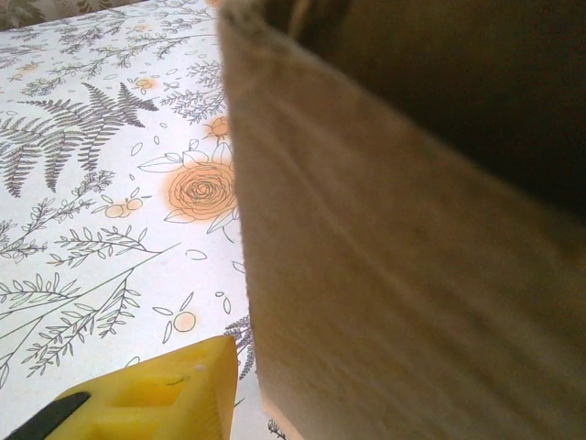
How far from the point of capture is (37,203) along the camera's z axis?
0.190 meters

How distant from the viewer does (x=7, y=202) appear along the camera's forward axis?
190 mm

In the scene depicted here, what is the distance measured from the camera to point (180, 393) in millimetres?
64

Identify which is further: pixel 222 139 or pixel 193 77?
pixel 193 77

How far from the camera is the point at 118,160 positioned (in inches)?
8.37

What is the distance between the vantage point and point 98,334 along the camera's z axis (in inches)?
5.80

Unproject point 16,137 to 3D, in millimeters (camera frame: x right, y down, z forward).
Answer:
(-176, -52, 223)

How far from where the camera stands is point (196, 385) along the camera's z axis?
0.066m

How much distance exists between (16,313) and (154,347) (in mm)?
64

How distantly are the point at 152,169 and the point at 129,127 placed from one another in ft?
0.150

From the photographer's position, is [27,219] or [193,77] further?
[193,77]

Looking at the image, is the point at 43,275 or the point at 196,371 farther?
the point at 43,275

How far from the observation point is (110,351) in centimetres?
14.3

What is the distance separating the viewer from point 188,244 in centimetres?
17.7

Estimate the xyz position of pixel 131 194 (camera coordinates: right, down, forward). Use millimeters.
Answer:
(-91, -14, 196)

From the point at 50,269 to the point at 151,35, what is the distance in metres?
0.238

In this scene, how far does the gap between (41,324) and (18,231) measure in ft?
0.191
